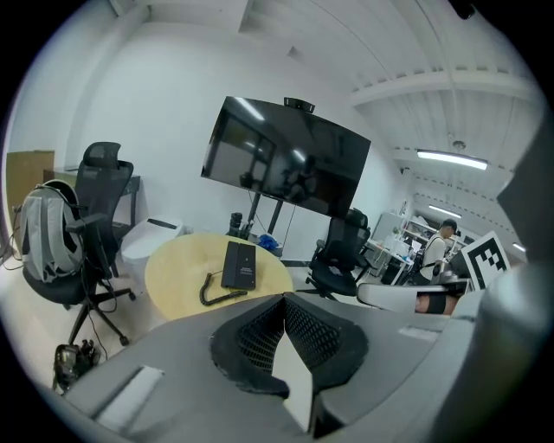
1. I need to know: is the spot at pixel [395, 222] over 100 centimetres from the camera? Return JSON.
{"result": true}
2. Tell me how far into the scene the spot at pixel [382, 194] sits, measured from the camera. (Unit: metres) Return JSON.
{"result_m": 2.27}
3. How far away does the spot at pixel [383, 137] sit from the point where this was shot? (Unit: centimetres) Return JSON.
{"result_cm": 178}
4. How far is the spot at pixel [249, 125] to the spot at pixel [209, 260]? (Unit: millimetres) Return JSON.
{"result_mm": 899}
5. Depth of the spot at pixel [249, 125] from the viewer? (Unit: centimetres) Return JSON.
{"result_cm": 79}
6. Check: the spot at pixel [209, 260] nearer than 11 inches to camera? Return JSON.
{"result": false}
